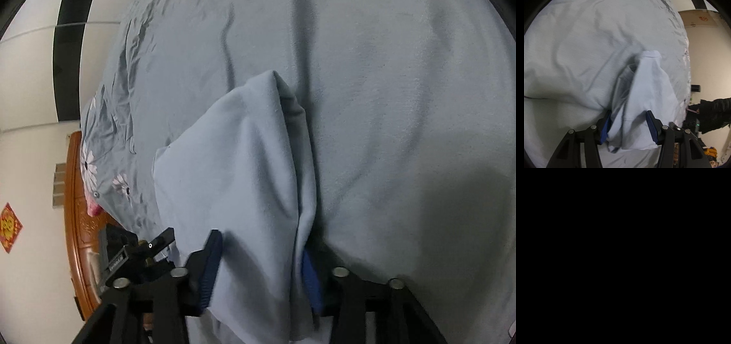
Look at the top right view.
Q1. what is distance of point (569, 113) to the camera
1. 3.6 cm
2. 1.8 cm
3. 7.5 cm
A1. 3.

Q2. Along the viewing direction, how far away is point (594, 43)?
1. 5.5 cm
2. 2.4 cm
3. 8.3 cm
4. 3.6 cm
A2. 3.

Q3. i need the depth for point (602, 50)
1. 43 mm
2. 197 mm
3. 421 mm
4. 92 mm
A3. 4.

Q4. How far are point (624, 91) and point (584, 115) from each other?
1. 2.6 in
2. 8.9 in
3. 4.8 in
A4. 1.

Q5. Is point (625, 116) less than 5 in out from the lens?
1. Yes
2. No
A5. 1.

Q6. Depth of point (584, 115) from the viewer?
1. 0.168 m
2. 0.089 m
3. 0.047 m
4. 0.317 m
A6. 2.

